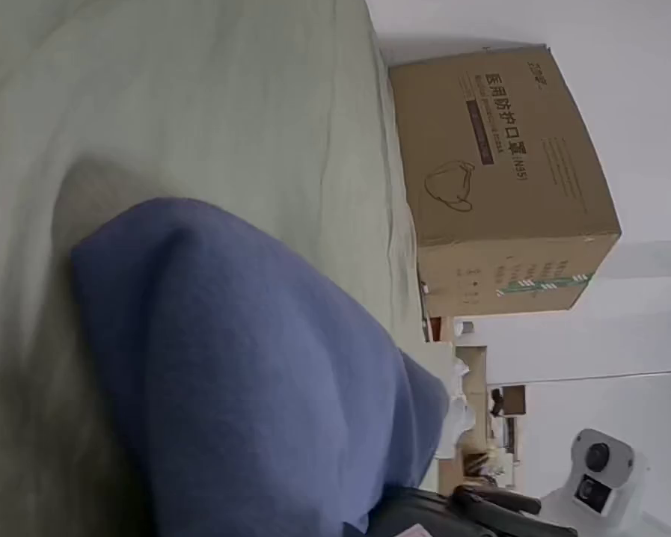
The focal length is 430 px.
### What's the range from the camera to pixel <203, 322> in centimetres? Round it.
about 7 centimeters

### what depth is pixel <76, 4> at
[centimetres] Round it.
about 8 centimeters

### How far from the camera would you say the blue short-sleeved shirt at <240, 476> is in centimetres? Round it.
about 7 centimeters

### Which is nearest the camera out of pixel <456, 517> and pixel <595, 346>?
pixel <456, 517>

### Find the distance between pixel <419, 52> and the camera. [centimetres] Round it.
about 114 centimeters

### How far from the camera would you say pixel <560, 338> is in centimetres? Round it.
about 306 centimeters

